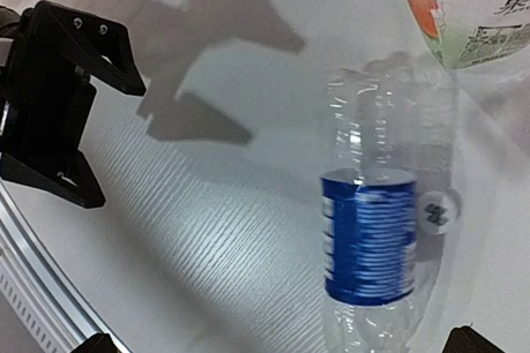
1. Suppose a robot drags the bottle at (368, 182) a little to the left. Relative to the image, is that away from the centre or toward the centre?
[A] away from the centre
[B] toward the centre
B
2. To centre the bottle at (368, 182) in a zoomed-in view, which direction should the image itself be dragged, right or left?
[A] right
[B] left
B
